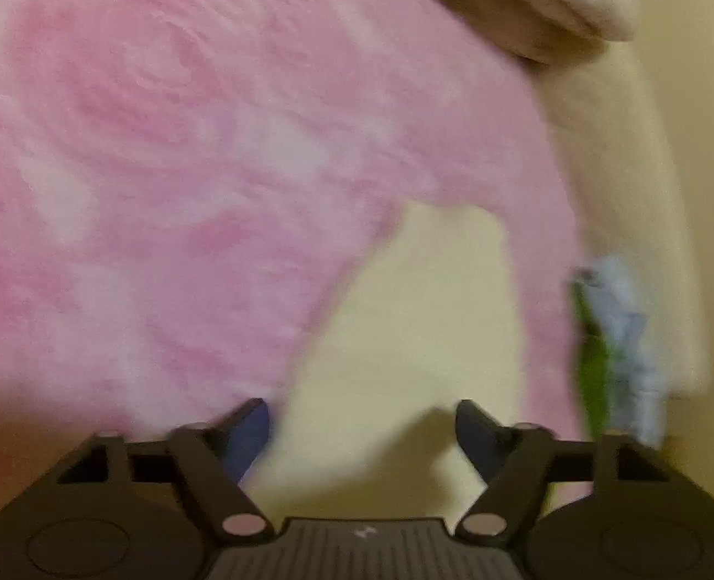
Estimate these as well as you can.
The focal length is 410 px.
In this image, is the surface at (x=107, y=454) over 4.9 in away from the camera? no
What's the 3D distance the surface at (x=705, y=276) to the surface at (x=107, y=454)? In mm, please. It's about 1211 mm.
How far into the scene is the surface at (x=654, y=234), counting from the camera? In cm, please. I'd say 70 cm.
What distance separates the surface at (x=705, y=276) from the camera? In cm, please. Estimated at 78 cm.
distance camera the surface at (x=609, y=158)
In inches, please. It's about 27 in away.
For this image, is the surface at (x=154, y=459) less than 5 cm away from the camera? no
